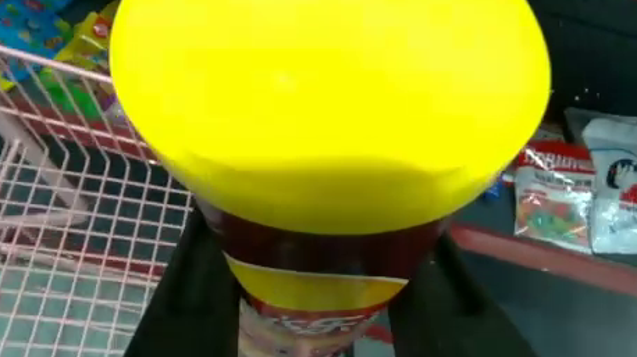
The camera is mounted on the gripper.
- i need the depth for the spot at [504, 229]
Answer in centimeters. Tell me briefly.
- The depth is 68.3 centimeters.
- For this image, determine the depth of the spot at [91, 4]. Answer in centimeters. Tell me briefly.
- Close to 70.3 centimeters.
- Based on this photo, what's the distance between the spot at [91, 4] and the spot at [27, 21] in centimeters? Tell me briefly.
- Best guess: 11.4 centimeters.
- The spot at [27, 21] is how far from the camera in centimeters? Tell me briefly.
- 61.7 centimeters or so.
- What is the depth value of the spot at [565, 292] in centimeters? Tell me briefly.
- Looks like 116.2 centimeters.
